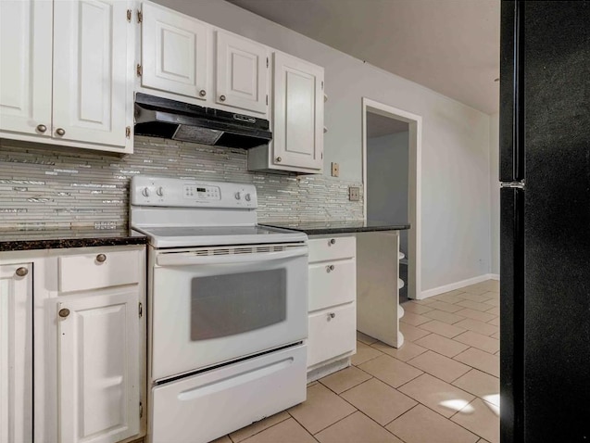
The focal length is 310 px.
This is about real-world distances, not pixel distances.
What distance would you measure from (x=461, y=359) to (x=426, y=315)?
0.86 meters

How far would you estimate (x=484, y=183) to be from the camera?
14.5 feet

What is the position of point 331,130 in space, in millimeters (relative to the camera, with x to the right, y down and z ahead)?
(305, -771, 2601)

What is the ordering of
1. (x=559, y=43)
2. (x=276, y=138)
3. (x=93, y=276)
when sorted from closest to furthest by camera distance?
(x=559, y=43)
(x=93, y=276)
(x=276, y=138)

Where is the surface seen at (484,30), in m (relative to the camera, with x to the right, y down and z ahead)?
(1.45, -1.46, 2.35)

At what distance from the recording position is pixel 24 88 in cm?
122

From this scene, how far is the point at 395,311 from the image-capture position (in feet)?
7.45

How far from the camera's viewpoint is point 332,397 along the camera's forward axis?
1695mm

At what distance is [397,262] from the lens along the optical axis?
7.37ft

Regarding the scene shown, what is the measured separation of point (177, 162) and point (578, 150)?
1.80 m

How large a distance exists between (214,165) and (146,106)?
1.89 ft

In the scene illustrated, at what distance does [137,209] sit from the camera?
1.62 meters

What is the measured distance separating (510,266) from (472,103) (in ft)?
13.8

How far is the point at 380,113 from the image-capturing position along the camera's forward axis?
3.09 meters

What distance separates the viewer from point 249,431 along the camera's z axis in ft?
4.69

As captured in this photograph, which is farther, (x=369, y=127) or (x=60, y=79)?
(x=369, y=127)

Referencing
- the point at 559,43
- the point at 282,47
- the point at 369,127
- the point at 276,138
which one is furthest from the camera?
the point at 369,127

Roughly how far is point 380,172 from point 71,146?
17.8 feet

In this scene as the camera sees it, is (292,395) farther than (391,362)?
No

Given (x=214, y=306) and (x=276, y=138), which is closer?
(x=214, y=306)

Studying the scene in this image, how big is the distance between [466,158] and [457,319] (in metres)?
2.27

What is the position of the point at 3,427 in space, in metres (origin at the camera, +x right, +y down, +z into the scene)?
(-0.98, 0.69, 1.04)

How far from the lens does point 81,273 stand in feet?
3.68
